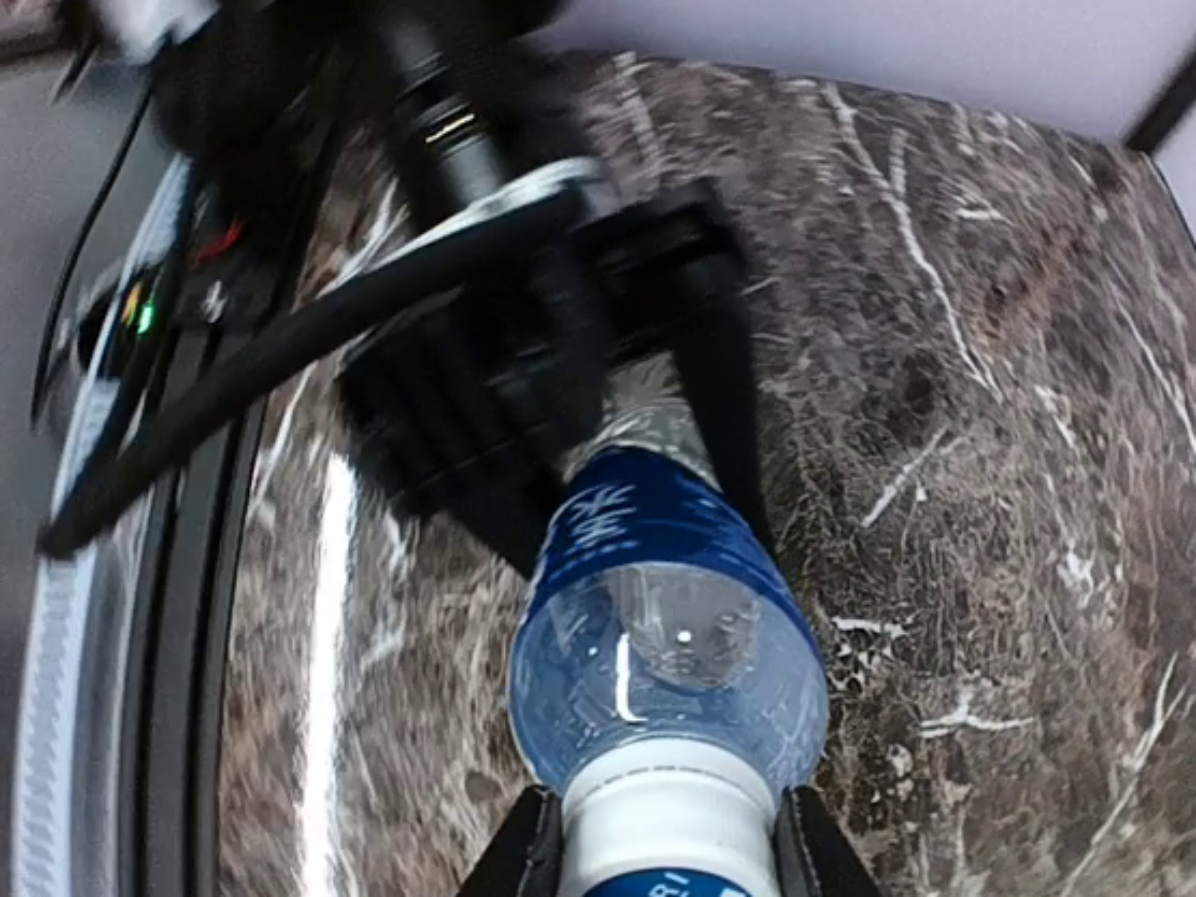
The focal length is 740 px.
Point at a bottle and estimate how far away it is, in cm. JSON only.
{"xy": [667, 691], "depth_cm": 10.5}
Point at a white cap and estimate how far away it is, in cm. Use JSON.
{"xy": [667, 874], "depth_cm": 7.7}
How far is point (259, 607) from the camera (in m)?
0.313
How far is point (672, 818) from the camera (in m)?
0.082
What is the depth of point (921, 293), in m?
0.447
